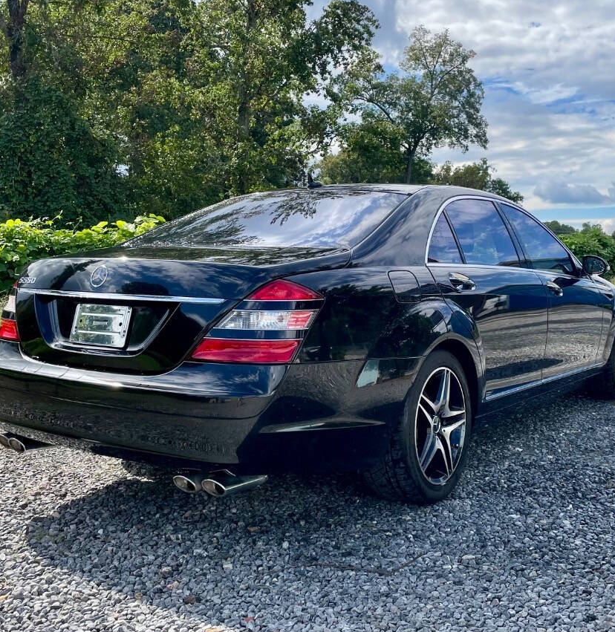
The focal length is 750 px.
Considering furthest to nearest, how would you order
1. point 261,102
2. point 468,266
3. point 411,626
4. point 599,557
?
point 261,102, point 468,266, point 599,557, point 411,626

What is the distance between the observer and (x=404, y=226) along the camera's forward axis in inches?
143

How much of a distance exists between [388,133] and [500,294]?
33309mm

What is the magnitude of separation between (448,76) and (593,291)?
49.3 m

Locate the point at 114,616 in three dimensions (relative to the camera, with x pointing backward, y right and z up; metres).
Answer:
(-2.53, -0.65, -1.02)

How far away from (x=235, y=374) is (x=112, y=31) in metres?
29.4

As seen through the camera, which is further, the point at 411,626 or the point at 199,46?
the point at 199,46

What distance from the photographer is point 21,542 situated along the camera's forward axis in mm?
3114

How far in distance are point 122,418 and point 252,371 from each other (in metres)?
0.55

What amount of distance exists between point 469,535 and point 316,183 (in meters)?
2.20

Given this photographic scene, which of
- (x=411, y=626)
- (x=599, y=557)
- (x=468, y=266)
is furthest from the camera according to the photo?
(x=468, y=266)

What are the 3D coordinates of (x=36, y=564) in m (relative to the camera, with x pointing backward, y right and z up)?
(-2.92, -1.06, -0.97)

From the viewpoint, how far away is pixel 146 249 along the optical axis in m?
3.43

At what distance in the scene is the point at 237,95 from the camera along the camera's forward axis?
27.8m

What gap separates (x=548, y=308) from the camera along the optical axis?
4.77 meters

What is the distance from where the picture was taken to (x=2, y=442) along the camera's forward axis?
3.38 m

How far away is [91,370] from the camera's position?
9.82ft

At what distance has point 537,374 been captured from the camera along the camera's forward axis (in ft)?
15.3

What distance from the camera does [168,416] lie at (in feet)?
9.11

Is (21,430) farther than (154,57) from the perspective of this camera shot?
No

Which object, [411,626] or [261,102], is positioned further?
[261,102]

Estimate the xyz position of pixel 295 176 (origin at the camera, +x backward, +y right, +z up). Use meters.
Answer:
(-29.82, -0.49, 5.56)

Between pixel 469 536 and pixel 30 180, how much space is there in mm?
23653
